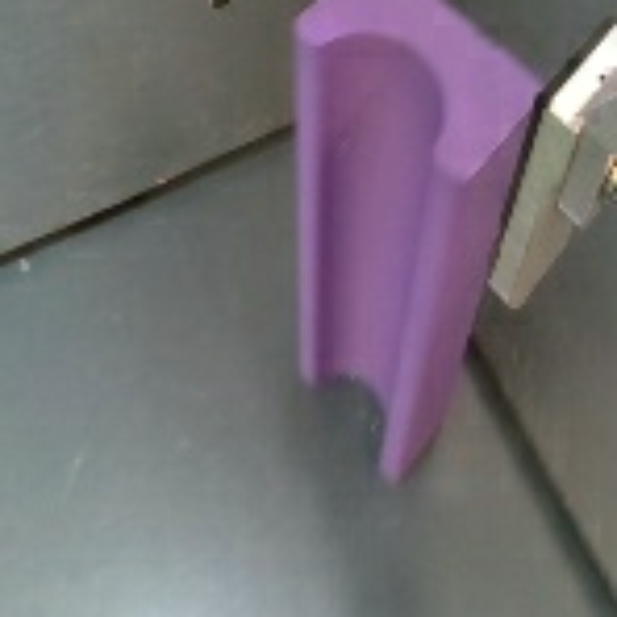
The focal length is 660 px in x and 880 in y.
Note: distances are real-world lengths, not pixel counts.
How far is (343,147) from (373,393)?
0.115m

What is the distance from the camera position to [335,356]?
28.9 centimetres

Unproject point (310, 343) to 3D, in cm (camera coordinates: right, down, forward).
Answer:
(0.1, 1.1, 27.3)

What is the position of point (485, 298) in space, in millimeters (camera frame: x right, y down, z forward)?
(79, -4, 291)

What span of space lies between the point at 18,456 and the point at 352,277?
15.3 cm

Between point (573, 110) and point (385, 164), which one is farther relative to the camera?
point (385, 164)

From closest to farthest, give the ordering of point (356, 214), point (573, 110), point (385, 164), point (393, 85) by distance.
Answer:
1. point (573, 110)
2. point (393, 85)
3. point (385, 164)
4. point (356, 214)

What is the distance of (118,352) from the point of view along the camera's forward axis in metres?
0.302

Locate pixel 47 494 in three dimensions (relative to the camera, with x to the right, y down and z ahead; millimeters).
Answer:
(-107, 57, 276)

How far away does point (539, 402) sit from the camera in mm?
273

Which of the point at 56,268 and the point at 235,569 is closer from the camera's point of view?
the point at 235,569

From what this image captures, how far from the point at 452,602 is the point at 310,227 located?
0.126 m

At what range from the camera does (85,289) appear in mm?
315

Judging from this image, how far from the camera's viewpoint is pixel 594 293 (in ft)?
0.859

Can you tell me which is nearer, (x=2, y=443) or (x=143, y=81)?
(x=2, y=443)

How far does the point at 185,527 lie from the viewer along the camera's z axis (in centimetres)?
27.1

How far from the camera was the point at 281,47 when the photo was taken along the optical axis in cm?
33.6

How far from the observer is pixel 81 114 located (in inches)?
12.27

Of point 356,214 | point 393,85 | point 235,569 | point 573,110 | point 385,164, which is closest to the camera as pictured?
point 573,110

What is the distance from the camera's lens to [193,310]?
311 mm

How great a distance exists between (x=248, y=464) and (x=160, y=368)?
0.174 ft

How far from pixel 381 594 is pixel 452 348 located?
0.084 meters

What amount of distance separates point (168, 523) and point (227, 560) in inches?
1.05
